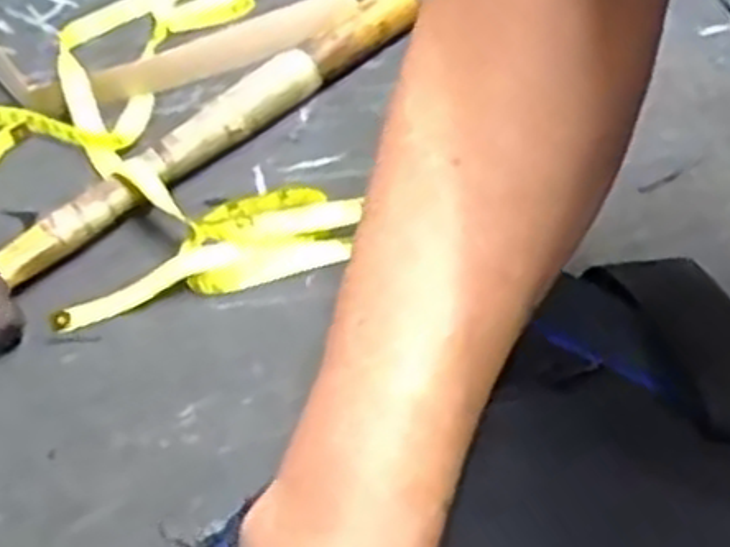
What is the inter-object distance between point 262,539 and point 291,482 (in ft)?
0.06

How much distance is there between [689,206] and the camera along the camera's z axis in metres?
0.49

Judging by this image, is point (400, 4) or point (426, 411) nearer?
point (426, 411)

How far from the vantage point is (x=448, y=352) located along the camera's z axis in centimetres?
29.4

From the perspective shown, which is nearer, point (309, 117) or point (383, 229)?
point (383, 229)

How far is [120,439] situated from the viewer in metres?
0.45

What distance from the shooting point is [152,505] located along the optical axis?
0.42 m

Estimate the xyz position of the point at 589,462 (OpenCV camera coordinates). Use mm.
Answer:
(81, 68, 371)

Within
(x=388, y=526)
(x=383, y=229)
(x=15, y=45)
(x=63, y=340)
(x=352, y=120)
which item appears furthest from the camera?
(x=15, y=45)

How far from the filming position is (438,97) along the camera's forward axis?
0.32 meters

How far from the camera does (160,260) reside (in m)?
0.51

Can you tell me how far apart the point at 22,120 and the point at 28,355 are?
167 mm

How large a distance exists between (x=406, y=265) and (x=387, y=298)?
0.01 m

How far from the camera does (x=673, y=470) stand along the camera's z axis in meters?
0.36

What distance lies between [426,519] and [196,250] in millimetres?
244

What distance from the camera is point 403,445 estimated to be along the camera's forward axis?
28.5 cm

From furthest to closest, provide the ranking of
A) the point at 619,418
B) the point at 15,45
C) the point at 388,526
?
the point at 15,45, the point at 619,418, the point at 388,526

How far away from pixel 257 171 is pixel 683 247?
0.722 feet

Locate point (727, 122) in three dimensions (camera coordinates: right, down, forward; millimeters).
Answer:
(191, -80, 526)

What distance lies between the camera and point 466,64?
0.32m

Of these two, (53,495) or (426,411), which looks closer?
(426,411)

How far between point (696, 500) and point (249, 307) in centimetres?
22.0

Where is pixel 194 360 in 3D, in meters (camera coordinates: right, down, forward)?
(-0.072, 0.037, 0.469)
